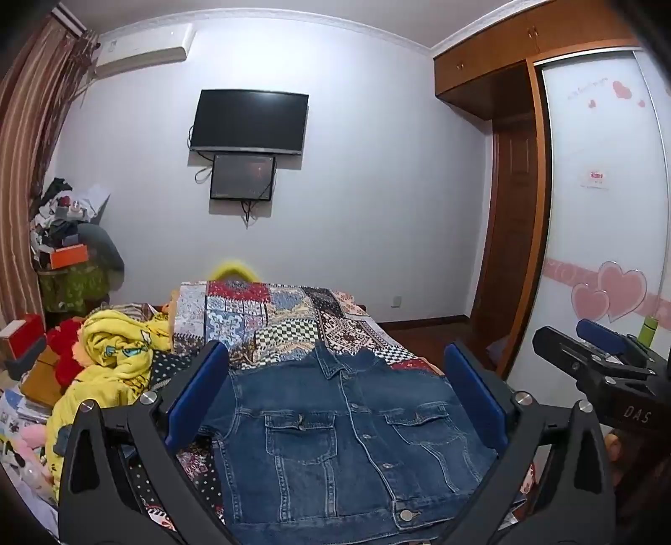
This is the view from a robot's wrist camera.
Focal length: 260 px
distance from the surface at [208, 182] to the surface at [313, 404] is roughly 1.45 m
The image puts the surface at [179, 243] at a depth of 1.43 m.
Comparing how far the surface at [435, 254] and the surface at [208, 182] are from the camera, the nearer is the surface at [208, 182].
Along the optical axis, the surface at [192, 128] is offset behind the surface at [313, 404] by 0.75 m.
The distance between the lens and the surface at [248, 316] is 0.82 m.
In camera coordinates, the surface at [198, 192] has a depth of 1.39 m.
